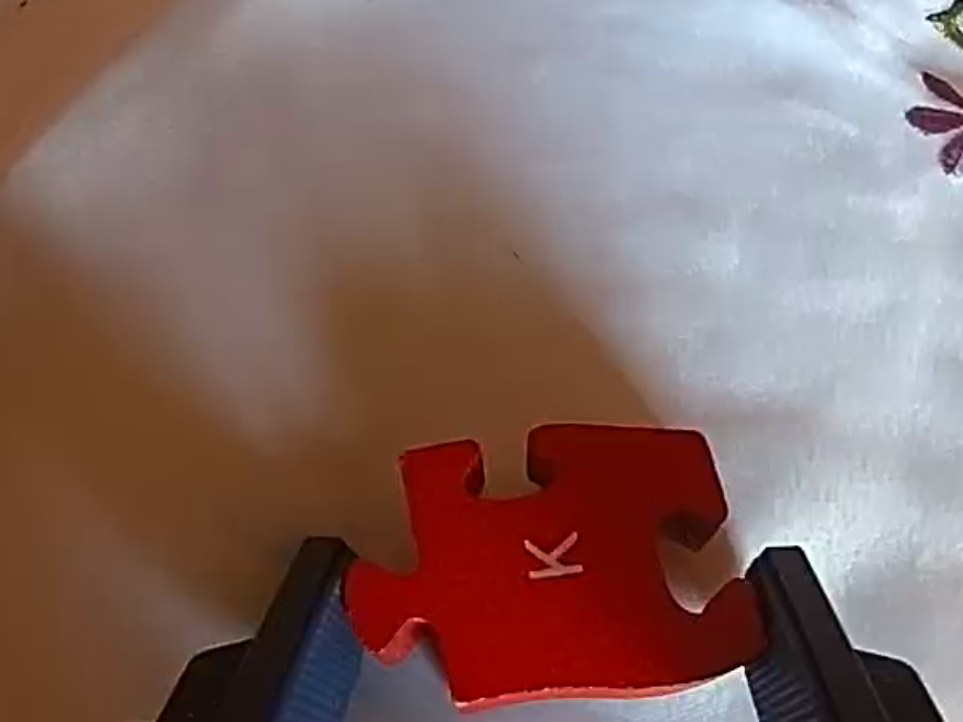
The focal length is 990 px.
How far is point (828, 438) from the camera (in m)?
0.142
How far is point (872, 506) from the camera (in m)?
0.138
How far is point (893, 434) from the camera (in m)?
0.145
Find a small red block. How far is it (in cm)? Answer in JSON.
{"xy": [541, 592], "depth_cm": 10.6}
